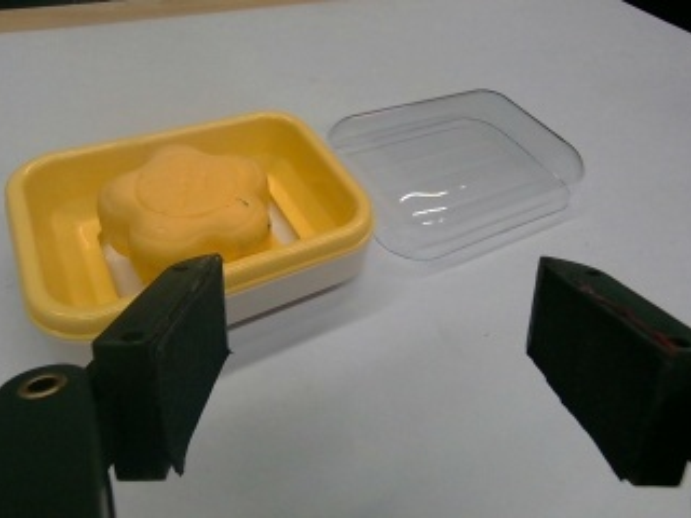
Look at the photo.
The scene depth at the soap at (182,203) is 0.166 m.
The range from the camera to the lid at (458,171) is 0.277 m.
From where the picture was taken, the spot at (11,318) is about 0.177 m away.
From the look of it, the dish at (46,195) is 0.187 m from the camera.
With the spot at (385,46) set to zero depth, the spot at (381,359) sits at -0.188 m.
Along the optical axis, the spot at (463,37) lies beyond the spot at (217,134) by 0.187 m.
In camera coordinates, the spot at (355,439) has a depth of 0.165 m.
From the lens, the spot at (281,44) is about 0.355 m away.
